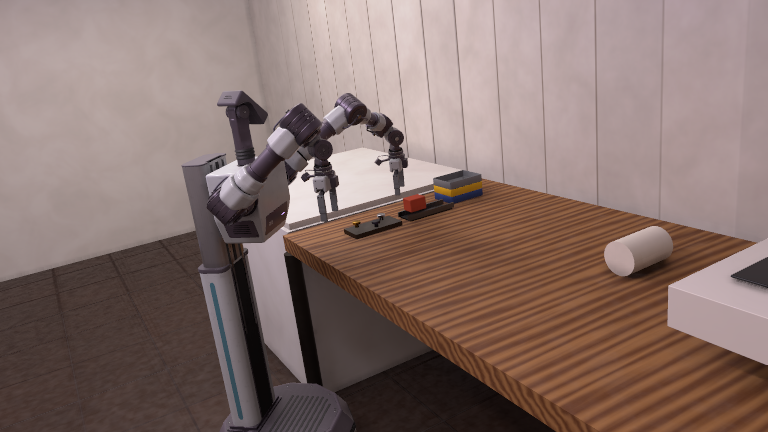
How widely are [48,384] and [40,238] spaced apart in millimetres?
2215

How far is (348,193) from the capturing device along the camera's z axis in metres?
3.031

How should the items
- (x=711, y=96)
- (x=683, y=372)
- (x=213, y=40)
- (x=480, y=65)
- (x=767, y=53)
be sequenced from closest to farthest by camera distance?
(x=683, y=372), (x=767, y=53), (x=711, y=96), (x=480, y=65), (x=213, y=40)

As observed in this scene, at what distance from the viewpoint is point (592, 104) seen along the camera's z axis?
2.519m

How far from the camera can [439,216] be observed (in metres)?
2.609

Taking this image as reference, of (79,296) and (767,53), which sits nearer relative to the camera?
(767,53)

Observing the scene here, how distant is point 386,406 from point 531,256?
1.133 meters

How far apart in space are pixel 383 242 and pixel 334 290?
1.824 ft

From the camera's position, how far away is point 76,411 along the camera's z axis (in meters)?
3.053

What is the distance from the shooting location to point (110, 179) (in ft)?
17.486

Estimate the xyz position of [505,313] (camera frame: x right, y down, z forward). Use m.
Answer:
(0.342, 0.274, 1.711)

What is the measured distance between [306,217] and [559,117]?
120.8 cm

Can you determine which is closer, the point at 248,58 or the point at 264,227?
the point at 264,227

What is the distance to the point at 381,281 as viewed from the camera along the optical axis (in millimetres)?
2025

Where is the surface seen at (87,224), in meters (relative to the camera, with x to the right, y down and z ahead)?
(-2.586, 0.074, 5.308)

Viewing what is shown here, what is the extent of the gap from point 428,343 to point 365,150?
8.012ft

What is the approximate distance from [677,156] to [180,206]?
4.557 meters

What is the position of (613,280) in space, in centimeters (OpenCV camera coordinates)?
(68.9, 19.4, 182.8)

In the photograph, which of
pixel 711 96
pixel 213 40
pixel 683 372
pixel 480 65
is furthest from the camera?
pixel 213 40

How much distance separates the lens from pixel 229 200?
1.833 meters

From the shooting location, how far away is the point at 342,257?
228.0cm

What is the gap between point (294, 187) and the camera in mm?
3282
